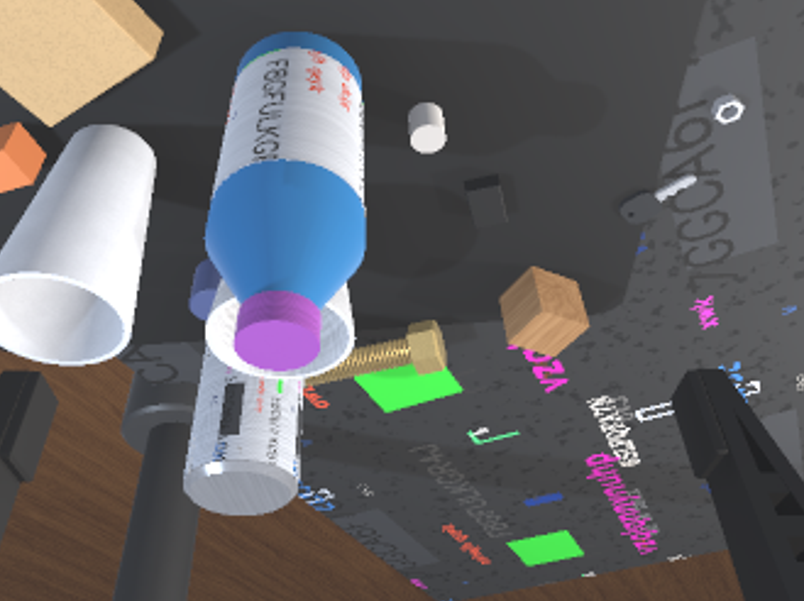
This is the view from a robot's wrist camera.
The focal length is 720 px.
hmm, the bottle seen at 289,194... left of my hand or right? Tell me briefly. Answer: Left, judging by the image.
Guess how far the key seen at 651,201 is from the lens. Tell me briefly. Answer: 423 millimetres or so.
Is the key seen at 651,201 leftward or rightward of the gripper? Tell me briefly. Answer: Right, I think.
To grab the block seen at 6,157, do I steer left or right? Tell me briefly. Answer: Left for the block seen at 6,157.
